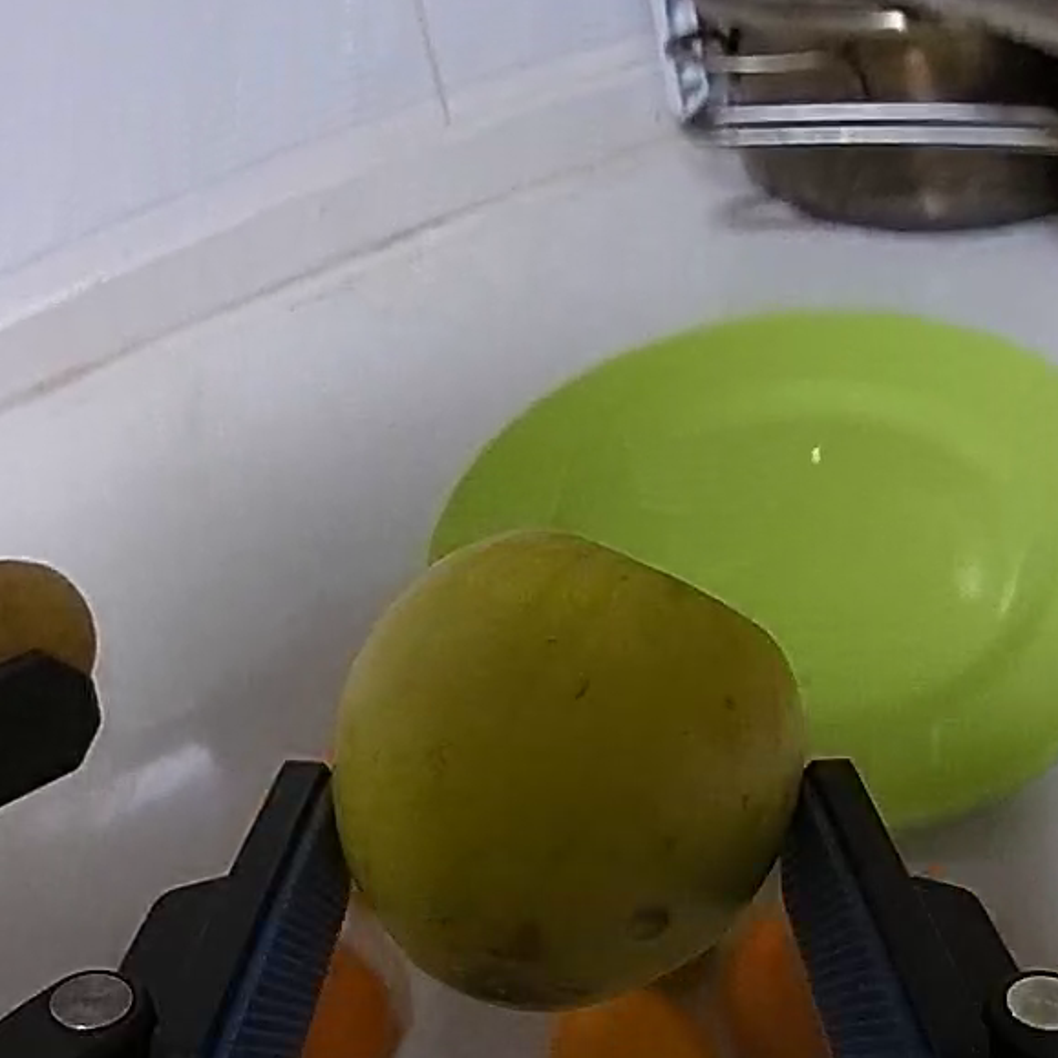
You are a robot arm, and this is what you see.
1. Would it be wrong to say the part of the green plate located at (938, 516) is in the right half of the picture?
No.
2. Should a person facing the camera turn right to look at the green plate located at (938, 516)?
No.
